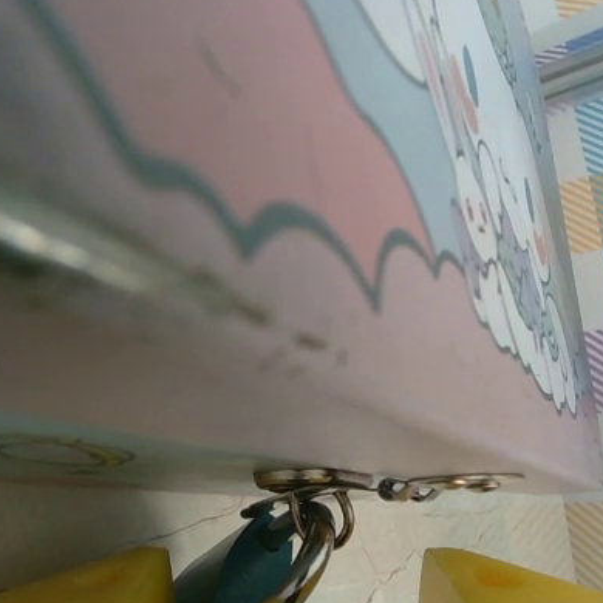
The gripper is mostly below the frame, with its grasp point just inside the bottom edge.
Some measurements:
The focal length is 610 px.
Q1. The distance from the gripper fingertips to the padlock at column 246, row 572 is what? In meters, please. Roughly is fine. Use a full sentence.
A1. The distance from the fingertips to the padlock at column 246, row 572 is 0.01 m.

